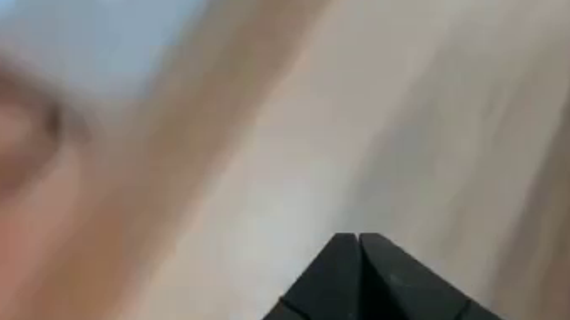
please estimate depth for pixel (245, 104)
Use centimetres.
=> 20.3 centimetres
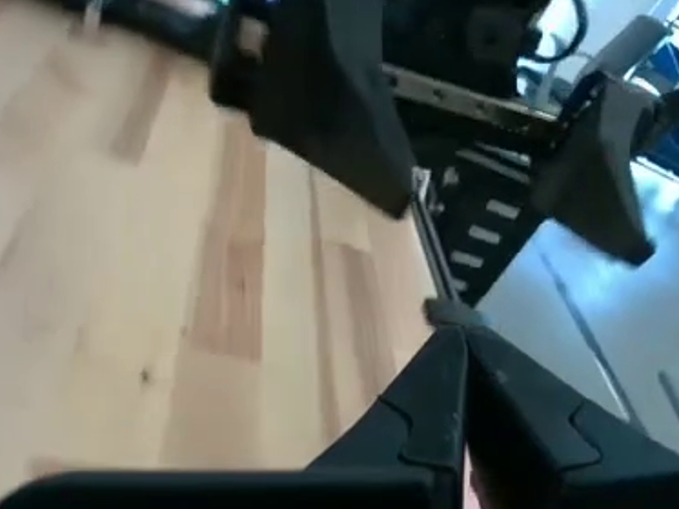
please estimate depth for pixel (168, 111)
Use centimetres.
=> 49.5 centimetres
